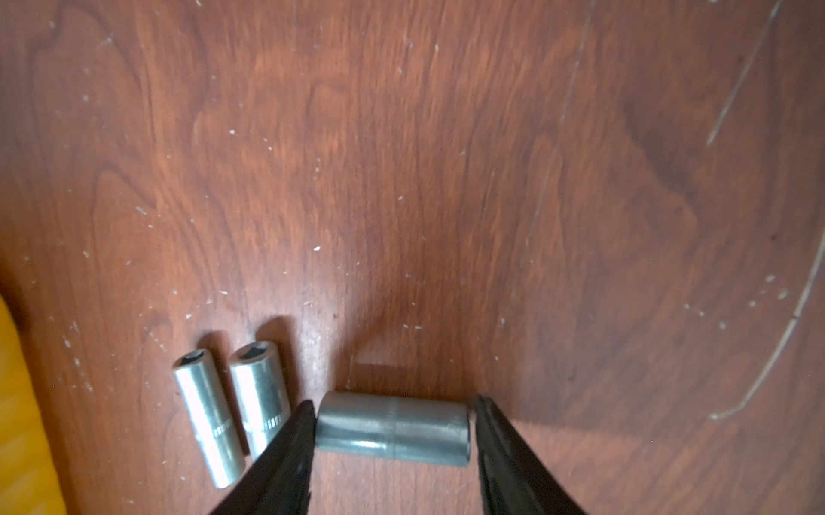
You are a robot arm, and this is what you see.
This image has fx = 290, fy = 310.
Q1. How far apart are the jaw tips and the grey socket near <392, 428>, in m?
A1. 0.008m

